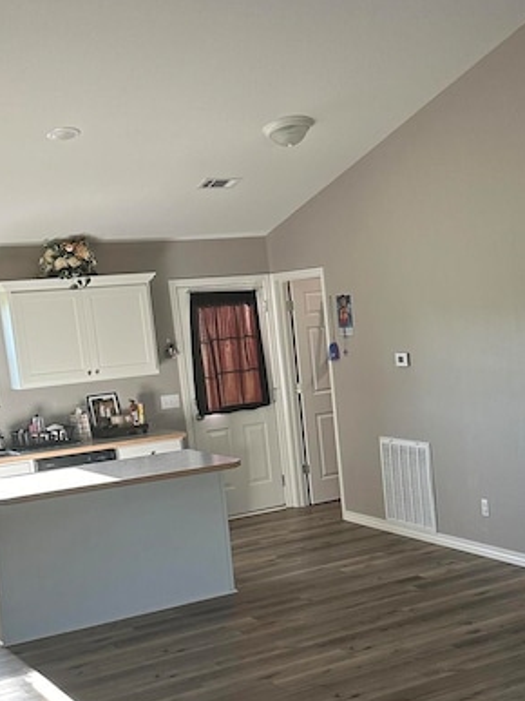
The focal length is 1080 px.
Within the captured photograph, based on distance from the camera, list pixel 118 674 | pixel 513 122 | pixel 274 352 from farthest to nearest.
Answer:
pixel 274 352
pixel 513 122
pixel 118 674

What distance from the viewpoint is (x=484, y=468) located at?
6.92m

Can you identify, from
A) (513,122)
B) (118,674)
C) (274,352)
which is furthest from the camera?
(274,352)

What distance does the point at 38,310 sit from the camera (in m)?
8.26

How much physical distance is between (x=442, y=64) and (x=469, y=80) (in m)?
0.24

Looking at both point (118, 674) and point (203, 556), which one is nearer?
point (118, 674)

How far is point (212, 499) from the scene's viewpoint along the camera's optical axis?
22.1ft

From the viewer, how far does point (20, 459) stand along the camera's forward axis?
783cm

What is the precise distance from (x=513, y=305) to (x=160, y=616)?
2855mm

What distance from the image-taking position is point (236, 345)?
932cm

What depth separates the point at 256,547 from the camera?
7988 mm

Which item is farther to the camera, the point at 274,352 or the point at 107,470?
the point at 274,352

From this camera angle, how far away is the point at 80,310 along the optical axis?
8.43 meters

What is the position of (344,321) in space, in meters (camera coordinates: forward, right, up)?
(8.42, 0.65, 0.22)

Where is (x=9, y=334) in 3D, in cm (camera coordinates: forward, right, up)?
(823, -186, 10)

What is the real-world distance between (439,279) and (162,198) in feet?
7.13

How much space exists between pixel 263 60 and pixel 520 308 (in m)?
2.08

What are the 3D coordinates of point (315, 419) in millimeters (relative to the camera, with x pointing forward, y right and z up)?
(9480, 476, -612)

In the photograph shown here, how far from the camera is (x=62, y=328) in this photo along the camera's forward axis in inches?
329

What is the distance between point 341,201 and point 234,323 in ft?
5.19

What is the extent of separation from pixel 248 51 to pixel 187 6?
634 millimetres

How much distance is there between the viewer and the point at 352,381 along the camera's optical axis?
8.43 metres

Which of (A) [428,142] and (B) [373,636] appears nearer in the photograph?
(B) [373,636]
